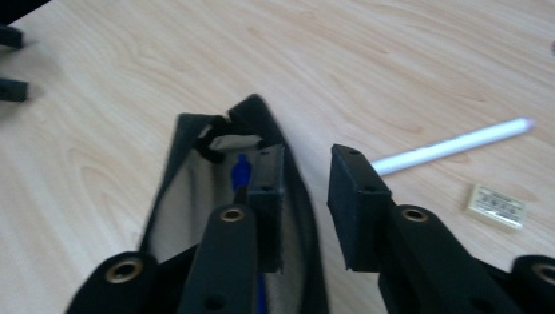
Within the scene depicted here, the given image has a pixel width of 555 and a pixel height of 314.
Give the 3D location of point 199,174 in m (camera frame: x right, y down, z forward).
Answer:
(-0.065, 0.015, 0.245)

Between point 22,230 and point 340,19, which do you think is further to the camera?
point 340,19

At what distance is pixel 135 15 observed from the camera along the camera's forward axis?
36.4cm

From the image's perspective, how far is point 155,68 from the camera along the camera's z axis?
315 millimetres

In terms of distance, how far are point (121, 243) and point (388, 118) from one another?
9.64 inches

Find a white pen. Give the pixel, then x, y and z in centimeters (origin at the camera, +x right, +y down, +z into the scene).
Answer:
(456, 146), at (14.0, -0.8, 22.6)

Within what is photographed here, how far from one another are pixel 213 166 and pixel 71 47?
26.0 centimetres

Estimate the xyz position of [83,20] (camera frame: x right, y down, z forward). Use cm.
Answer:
(-24.9, -17.6, 37.1)

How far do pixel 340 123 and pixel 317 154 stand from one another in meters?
0.037

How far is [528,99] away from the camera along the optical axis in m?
0.250

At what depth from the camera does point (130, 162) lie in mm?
262

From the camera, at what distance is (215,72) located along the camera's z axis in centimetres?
30.3

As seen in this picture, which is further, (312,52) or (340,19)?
(340,19)

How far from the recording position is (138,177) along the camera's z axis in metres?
0.254

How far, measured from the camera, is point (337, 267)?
202 mm

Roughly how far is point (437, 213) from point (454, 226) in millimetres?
13

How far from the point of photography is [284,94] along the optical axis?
279 mm

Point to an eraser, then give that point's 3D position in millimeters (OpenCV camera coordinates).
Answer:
[495,206], at (150, 34, 199)

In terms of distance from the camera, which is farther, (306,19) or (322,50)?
(306,19)
